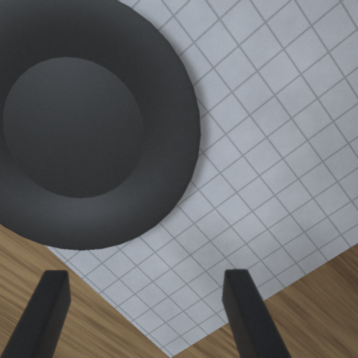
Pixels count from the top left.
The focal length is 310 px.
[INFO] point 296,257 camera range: 265 mm
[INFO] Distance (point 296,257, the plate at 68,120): 212 mm
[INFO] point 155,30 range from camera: 187 mm
